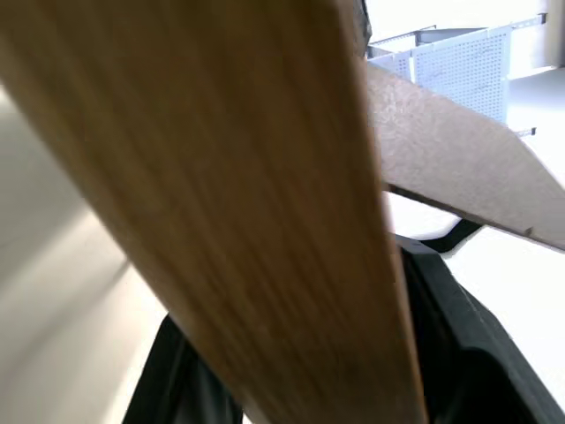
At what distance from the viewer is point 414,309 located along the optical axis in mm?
63

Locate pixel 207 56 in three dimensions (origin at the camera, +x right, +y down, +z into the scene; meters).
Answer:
(-0.008, -0.018, 0.040)

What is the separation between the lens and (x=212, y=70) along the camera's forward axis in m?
0.04

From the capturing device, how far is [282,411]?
0.06 meters

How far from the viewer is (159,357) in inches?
2.46

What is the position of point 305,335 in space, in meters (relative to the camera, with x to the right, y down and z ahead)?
(0.004, 0.019, 0.054)

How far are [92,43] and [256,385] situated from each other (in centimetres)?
5.7

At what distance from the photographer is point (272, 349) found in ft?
0.18

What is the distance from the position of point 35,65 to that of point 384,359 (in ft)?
0.21

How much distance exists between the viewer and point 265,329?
2.16 inches

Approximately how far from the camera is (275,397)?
0.06m

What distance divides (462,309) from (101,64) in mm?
66

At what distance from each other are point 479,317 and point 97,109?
0.223 feet

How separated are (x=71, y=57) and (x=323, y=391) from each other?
0.06m

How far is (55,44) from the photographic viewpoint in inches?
1.62

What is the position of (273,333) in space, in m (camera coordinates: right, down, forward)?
(-0.001, 0.019, 0.055)

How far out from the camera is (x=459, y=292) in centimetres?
6.3
